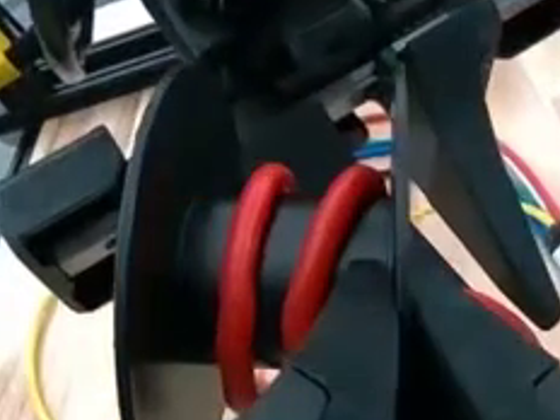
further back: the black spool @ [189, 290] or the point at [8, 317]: The point at [8, 317].
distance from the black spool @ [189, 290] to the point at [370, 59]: 0.10 m.
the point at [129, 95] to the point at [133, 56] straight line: 0.04 m.
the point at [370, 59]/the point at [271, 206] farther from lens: The point at [370, 59].
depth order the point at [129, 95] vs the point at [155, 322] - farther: The point at [129, 95].
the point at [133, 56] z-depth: 0.70 m.
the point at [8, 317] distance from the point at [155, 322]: 0.44 m.
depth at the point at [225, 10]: 0.19 m.
